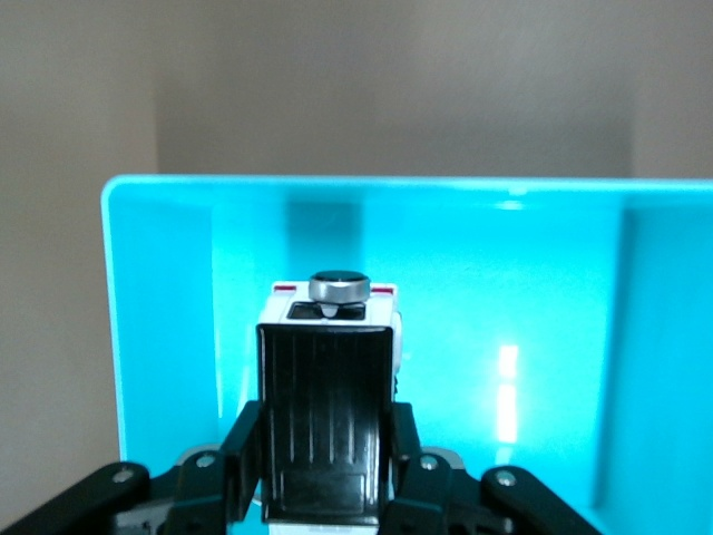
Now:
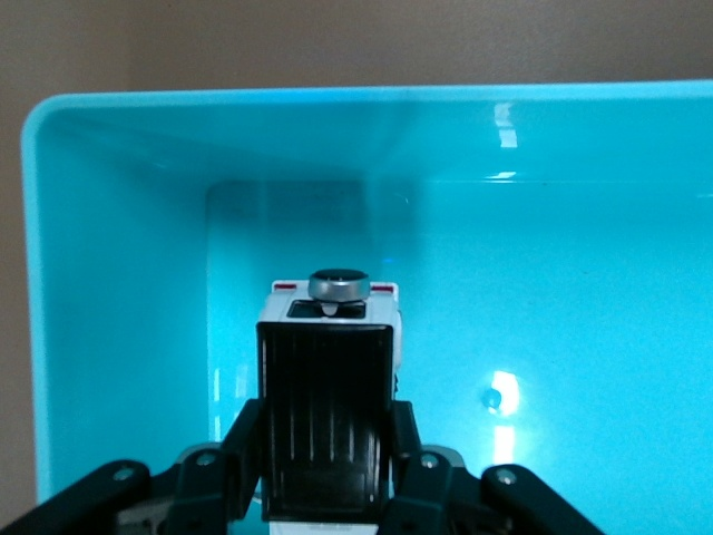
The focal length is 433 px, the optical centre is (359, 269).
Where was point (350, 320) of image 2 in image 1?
moved
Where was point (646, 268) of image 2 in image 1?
[515, 262]
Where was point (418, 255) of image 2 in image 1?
[356, 252]
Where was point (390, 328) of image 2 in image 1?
moved
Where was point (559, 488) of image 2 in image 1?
[454, 414]
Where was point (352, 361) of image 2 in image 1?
moved
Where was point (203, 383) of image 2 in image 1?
[210, 338]
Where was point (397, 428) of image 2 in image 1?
on the gripper
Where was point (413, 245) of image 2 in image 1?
[353, 245]
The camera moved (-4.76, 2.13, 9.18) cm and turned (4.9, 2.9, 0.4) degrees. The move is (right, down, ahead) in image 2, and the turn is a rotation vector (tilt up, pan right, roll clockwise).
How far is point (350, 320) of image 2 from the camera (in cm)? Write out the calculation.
In image 1: it moved, so can't triangulate
Depth by eye ≈ 14.4 cm
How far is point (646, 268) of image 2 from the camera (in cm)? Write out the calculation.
In image 1: (515, 262)
Lens distortion: small
With the camera's turn undone = (515, 262) rotated by (-4.9, -2.9, -0.4) degrees = (491, 298)
Disparity in x = 491 - 646 = -155 px
Pixels from centre = 491 - 359 = 132 px
Depth = (focal length * move right - pixels from centre * move ahead) / disparity = (433 * (-4.76) - 132 * 9.18) / (-155) = (-2061.08 - 1211.76) / (-155) = -3272.84 / (-155) = 21.1 cm
